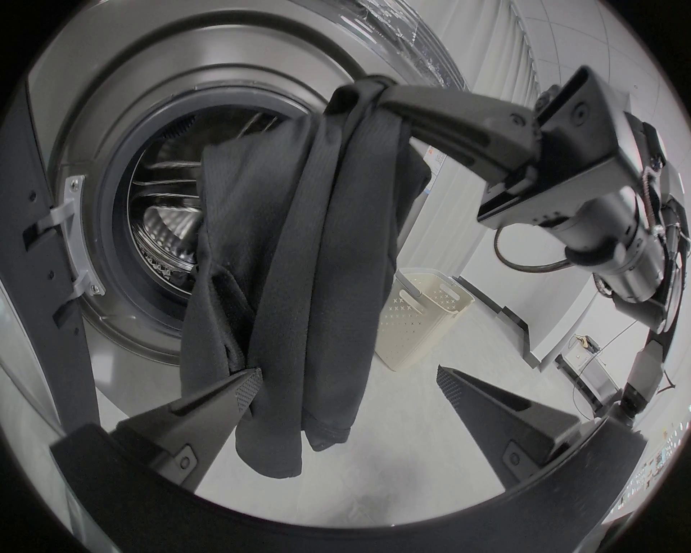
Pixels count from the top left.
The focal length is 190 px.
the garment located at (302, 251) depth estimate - 7.7 cm.
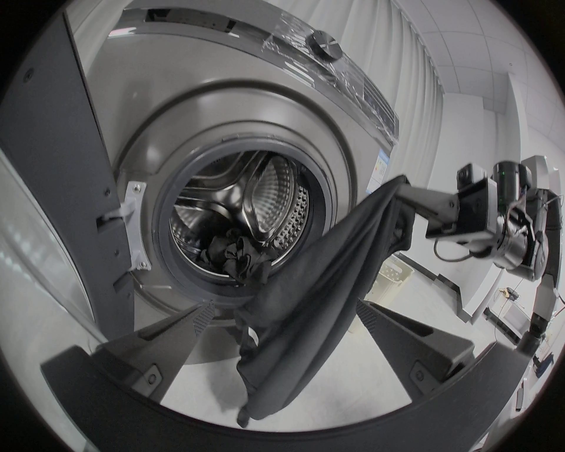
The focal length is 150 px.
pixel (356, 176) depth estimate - 29.4 cm.
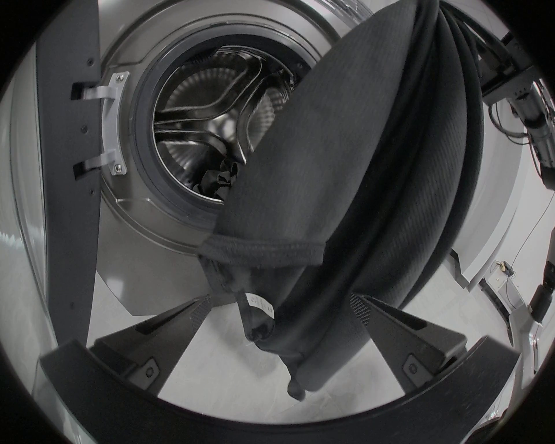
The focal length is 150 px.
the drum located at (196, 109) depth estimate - 33.1 cm.
